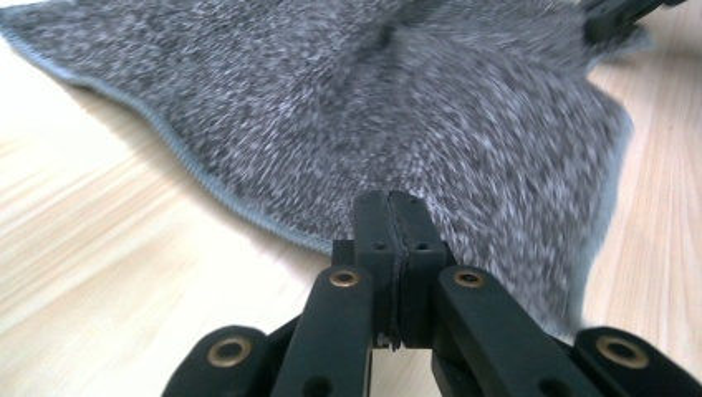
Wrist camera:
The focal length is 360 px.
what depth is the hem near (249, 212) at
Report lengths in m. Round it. 0.12 m.
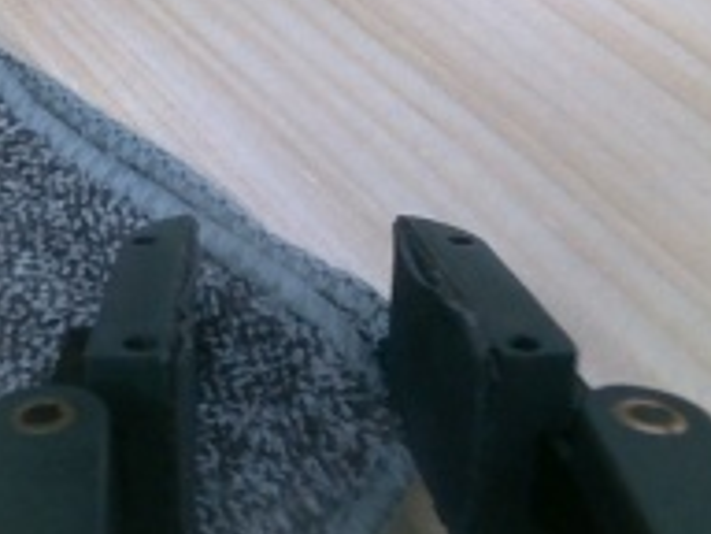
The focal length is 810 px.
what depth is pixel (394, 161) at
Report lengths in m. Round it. 0.13 m.
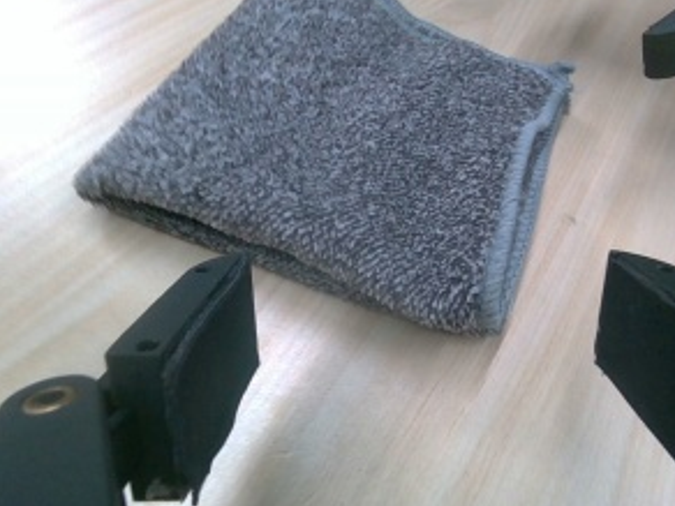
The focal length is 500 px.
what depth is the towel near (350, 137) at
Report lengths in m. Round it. 0.17 m.
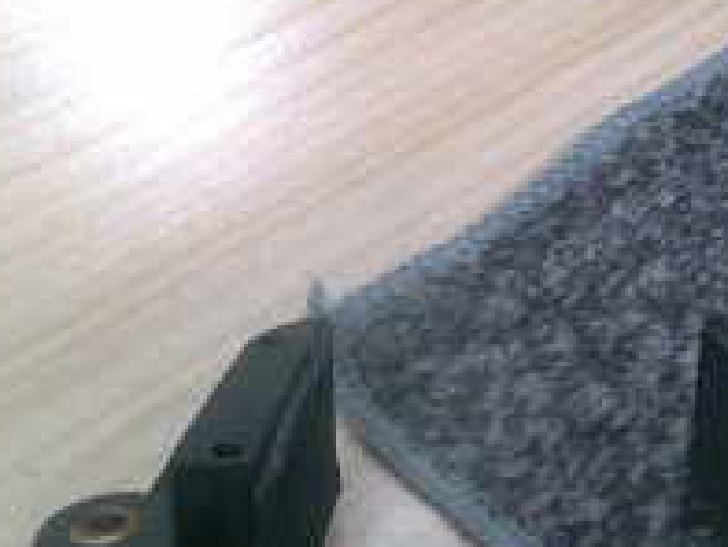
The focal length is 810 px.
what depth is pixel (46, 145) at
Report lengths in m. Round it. 0.16 m.
